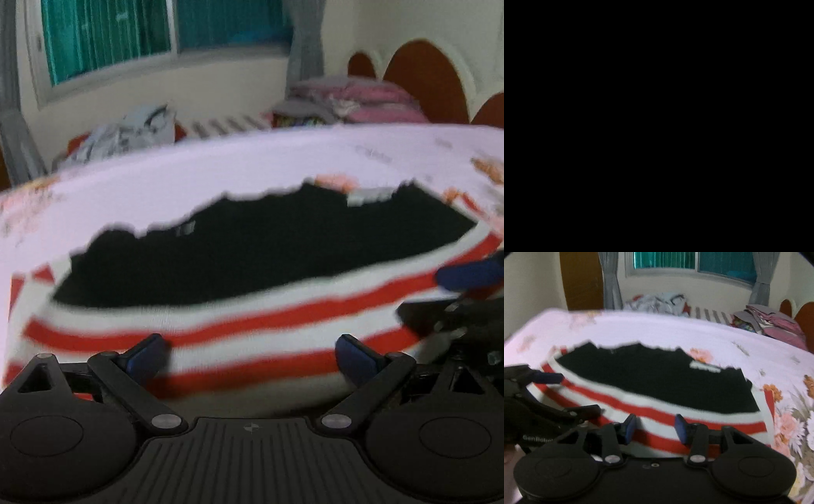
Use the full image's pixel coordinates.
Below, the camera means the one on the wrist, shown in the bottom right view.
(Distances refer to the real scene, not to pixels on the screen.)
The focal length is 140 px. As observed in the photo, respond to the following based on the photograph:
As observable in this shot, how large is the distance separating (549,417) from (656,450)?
117 mm

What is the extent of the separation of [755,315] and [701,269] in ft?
3.23

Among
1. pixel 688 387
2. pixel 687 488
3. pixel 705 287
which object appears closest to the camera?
pixel 687 488

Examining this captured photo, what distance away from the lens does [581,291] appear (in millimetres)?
1673

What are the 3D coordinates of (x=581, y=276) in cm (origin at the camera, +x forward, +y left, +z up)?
(149.8, 111.4, 160.8)

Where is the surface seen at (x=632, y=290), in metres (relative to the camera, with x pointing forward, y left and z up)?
(1.575, 0.301, 1.216)

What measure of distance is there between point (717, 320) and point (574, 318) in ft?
4.11

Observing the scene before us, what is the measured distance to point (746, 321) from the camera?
2.976 ft

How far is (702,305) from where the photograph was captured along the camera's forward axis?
1.49 meters

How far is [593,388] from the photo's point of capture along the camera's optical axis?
0.696 feet

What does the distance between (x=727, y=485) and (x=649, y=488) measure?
28 mm

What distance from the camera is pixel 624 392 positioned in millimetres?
206

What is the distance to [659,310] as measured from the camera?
116.3 cm

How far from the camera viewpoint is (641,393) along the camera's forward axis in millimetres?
207

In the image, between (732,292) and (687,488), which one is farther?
(732,292)

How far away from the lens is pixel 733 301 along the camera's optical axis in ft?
4.42

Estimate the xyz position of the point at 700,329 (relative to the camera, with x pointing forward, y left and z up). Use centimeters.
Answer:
(38.3, -12.8, 15.9)

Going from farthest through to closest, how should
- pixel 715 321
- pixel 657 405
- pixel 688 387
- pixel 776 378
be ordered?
pixel 715 321 → pixel 776 378 → pixel 688 387 → pixel 657 405

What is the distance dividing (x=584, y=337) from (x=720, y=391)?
0.38 meters

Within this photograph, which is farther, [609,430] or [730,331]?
[730,331]

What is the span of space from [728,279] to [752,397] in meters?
1.77

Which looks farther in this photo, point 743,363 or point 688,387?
point 743,363

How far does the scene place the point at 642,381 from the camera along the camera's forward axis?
230 millimetres
